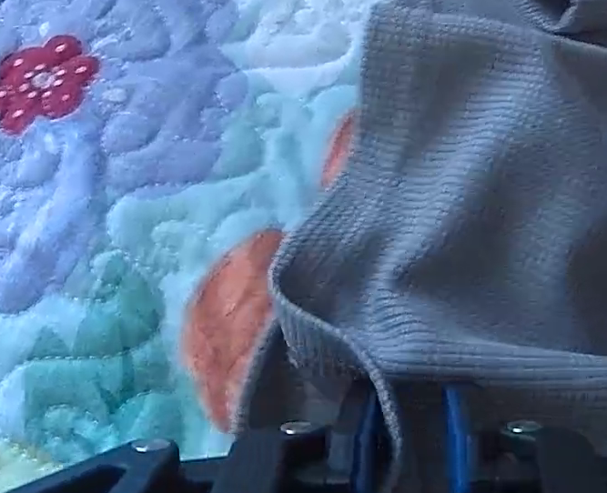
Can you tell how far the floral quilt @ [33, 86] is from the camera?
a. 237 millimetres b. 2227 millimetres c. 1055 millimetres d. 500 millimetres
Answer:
a.
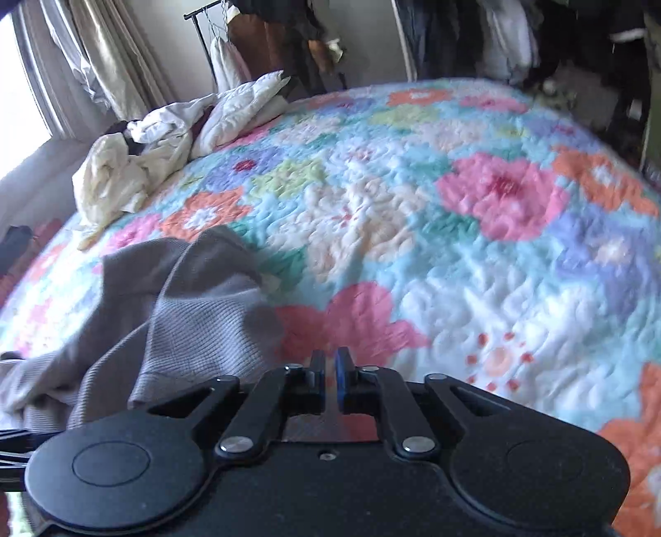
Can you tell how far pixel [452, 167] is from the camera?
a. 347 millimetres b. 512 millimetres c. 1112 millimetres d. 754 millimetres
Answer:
a.
